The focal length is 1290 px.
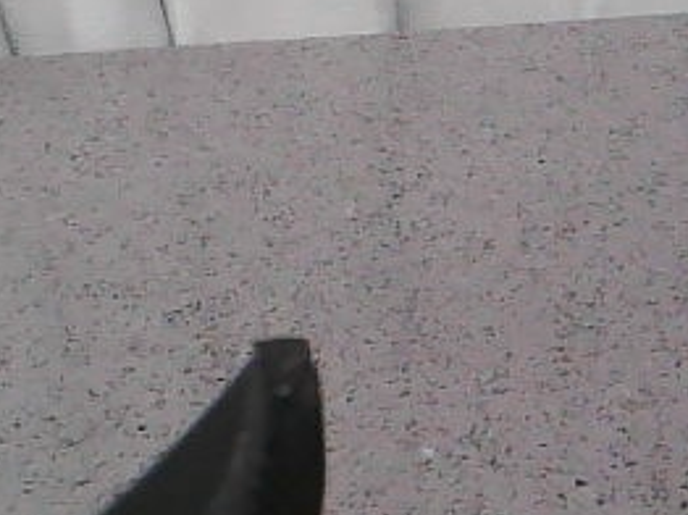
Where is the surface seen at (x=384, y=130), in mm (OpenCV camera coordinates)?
(17, -53, 550)

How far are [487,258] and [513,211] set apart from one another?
0.096 feet

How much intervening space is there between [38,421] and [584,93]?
0.848ft

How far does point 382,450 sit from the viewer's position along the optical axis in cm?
42.0

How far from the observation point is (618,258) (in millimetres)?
474

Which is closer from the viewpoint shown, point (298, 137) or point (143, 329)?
point (143, 329)

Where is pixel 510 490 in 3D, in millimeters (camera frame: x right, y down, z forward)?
(51, 69, 402)

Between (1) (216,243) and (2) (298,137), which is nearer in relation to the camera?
(1) (216,243)

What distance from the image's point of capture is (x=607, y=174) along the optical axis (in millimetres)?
512

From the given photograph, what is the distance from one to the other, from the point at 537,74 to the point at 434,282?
143mm

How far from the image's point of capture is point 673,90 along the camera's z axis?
55.2 cm

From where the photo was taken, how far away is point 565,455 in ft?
1.342

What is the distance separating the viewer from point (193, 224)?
51.3 centimetres

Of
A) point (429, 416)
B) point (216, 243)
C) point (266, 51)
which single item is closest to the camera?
point (429, 416)

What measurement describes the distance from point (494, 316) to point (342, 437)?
0.232 ft

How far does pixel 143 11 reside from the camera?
604mm

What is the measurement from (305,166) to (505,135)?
0.274 feet

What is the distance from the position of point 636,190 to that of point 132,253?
0.636ft

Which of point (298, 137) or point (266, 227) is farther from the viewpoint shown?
point (298, 137)

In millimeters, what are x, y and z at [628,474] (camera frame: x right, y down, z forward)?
(87, 66, 401)

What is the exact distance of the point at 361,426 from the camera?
42.8cm

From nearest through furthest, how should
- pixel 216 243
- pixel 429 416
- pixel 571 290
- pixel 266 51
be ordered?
pixel 429 416, pixel 571 290, pixel 216 243, pixel 266 51

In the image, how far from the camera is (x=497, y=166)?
0.524m
